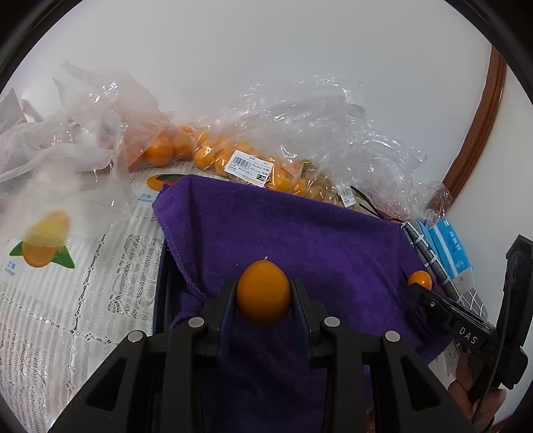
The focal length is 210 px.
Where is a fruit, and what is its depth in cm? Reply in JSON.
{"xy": [263, 292], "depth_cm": 10.0}
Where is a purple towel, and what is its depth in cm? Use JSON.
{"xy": [354, 262], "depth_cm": 23.2}
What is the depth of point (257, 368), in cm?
11.1
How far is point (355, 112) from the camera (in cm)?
31.6
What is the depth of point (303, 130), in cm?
30.8
